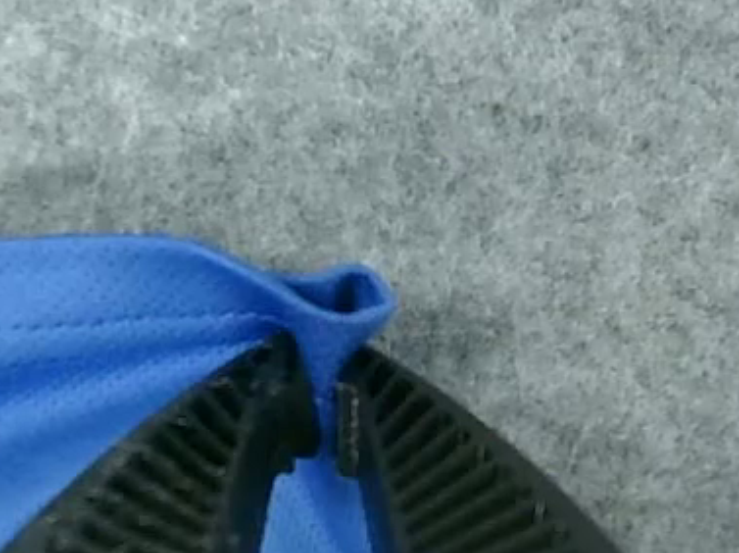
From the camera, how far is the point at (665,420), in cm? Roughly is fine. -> Around 15 cm
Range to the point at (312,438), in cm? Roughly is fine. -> Around 13 cm
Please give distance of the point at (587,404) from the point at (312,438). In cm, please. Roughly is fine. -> Around 5 cm
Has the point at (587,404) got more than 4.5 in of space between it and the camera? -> Yes
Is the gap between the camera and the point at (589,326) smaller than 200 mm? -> Yes
